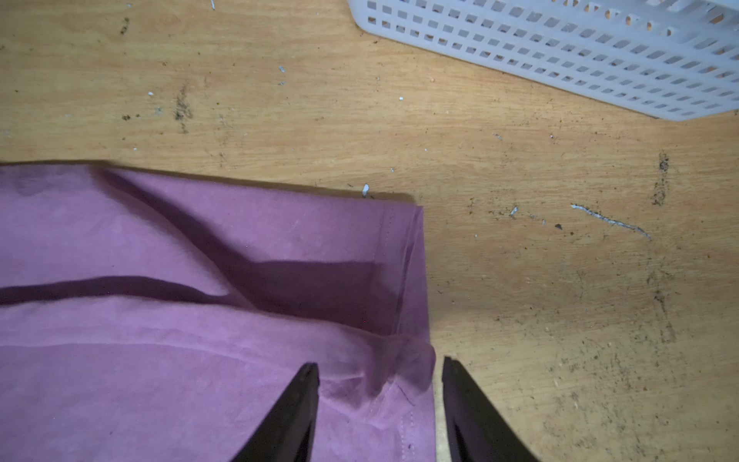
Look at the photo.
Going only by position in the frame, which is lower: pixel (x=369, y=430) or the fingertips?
Pixel (x=369, y=430) is lower in the frame.
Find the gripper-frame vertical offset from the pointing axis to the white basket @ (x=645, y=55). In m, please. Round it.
It's 0.11 m up.
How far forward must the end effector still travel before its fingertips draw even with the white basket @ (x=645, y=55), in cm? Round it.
12 cm from the fingertips.
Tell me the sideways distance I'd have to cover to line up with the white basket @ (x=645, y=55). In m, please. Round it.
That's 0.16 m to the right.
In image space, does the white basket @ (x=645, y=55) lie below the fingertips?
No.
